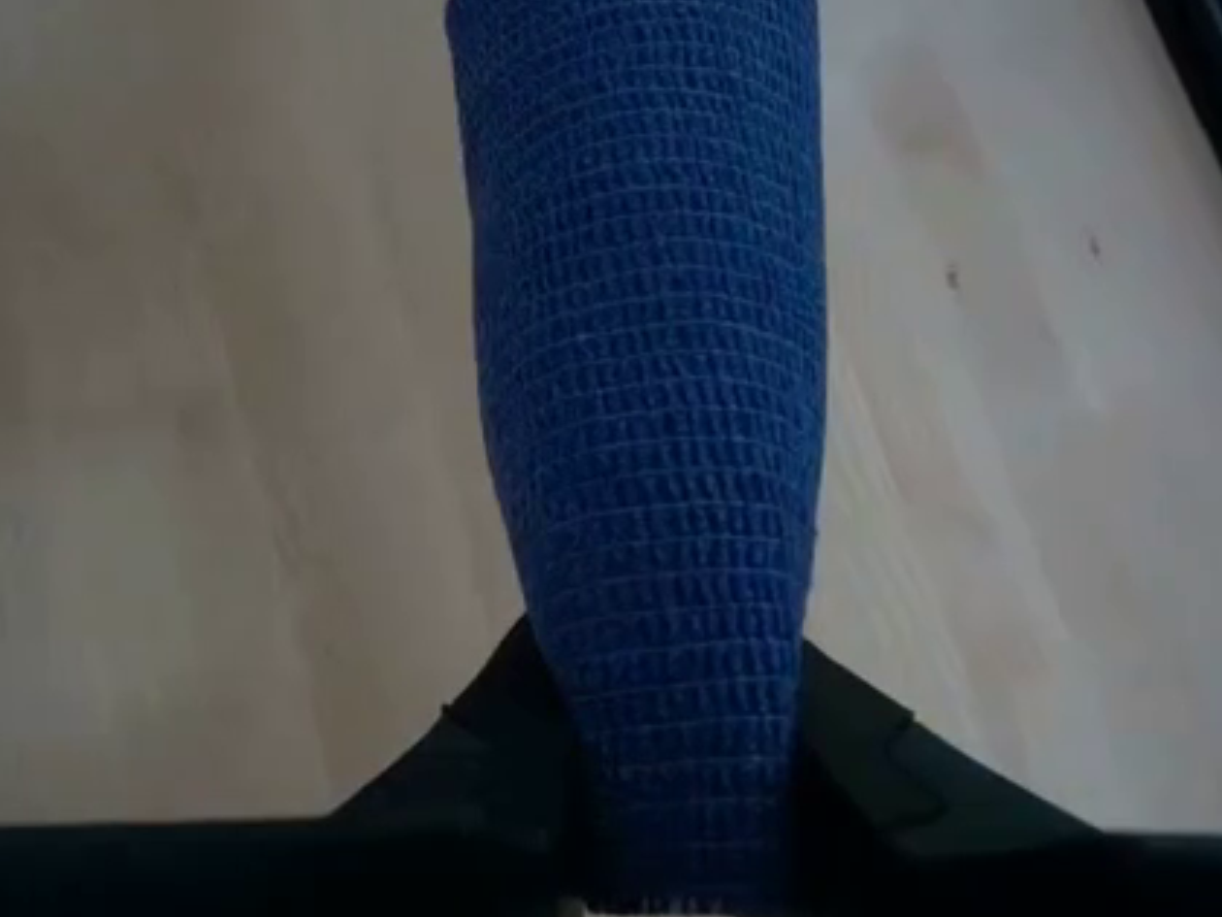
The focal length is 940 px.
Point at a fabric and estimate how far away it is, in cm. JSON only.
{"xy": [635, 45], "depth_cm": 8.0}
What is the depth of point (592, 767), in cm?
7.2
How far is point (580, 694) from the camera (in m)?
0.077
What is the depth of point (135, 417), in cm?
21.0
